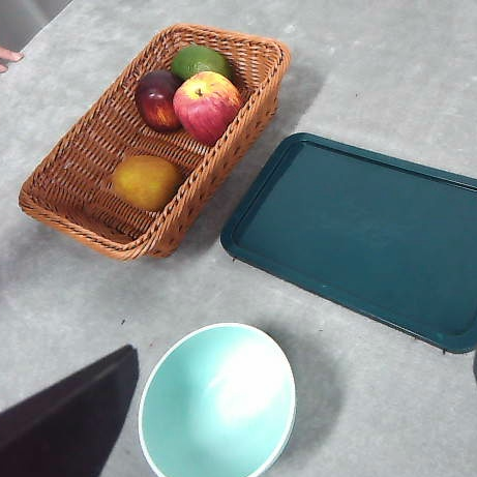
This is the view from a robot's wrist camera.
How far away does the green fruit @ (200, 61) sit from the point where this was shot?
roughly 53.1 centimeters

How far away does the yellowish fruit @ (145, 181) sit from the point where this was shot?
roughly 48.1 centimeters

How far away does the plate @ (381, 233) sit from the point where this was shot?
roughly 43.8 centimeters

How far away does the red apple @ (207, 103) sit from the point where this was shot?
roughly 47.8 centimeters

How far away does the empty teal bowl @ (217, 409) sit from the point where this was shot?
roughly 39.7 centimeters

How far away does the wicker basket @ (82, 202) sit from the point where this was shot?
roughly 54.1 centimeters

